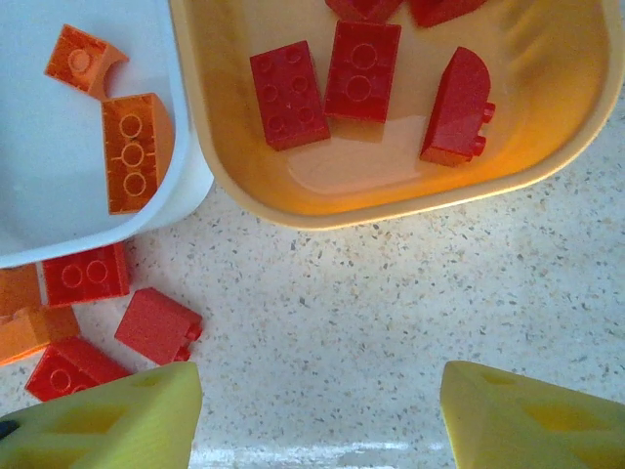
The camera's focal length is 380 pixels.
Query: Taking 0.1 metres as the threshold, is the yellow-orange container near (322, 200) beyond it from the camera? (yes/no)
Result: Yes
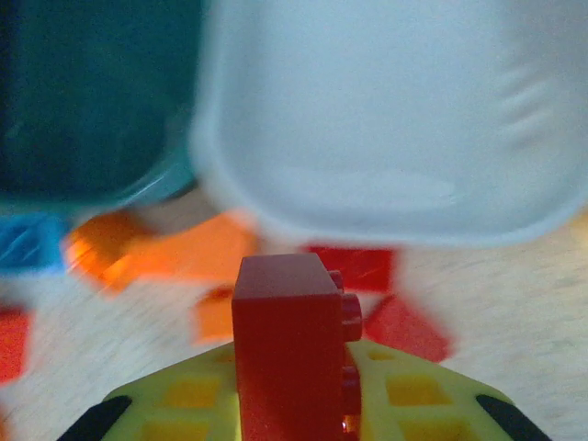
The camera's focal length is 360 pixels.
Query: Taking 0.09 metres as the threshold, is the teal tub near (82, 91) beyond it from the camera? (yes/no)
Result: Yes
